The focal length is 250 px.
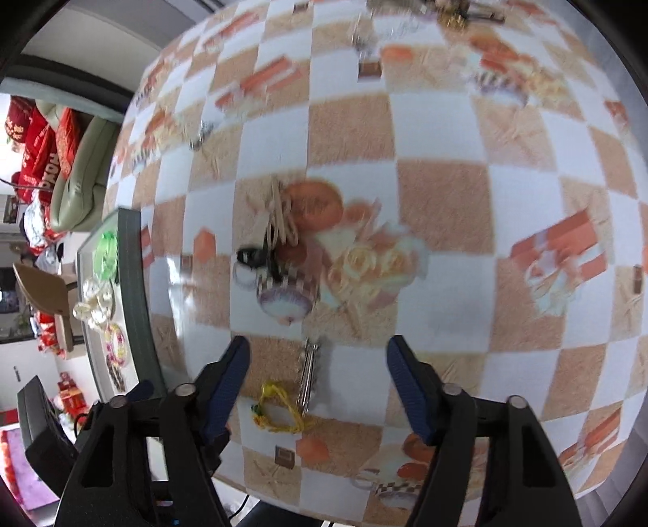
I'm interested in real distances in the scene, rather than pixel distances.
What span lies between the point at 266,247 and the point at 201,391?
0.378ft

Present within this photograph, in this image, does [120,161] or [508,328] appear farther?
[120,161]

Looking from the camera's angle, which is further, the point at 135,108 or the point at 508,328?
the point at 135,108

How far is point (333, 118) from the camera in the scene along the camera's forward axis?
16.6 cm

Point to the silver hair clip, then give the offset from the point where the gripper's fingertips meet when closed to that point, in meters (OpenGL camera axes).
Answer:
(309, 375), offset (-0.007, -0.035, -0.043)

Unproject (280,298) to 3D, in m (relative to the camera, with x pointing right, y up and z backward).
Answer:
(-0.028, -0.016, -0.183)

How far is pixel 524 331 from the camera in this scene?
12.3 cm

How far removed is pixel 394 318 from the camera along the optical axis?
155mm

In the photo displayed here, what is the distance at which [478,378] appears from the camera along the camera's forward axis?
5.29 inches

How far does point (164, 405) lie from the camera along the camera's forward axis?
0.204 feet

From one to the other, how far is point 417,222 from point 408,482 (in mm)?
209

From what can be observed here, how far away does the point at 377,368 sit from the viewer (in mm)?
159

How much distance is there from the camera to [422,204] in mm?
148

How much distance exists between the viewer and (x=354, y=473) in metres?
0.16

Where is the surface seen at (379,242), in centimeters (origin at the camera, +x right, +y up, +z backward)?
(4.0, 2.3, -15.8)

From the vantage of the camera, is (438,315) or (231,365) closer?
(231,365)

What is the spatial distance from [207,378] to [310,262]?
0.369ft

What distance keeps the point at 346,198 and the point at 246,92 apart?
16.6 centimetres
